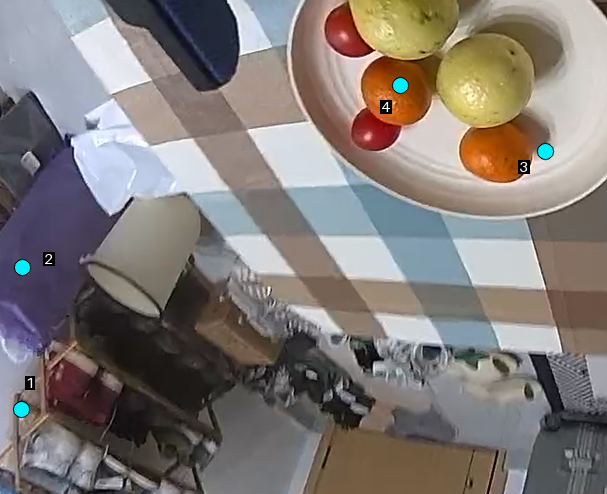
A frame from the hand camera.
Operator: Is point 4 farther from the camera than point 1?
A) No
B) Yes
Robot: A
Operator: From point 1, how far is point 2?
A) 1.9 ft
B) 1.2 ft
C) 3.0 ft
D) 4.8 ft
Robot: A
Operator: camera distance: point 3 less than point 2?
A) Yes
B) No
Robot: A
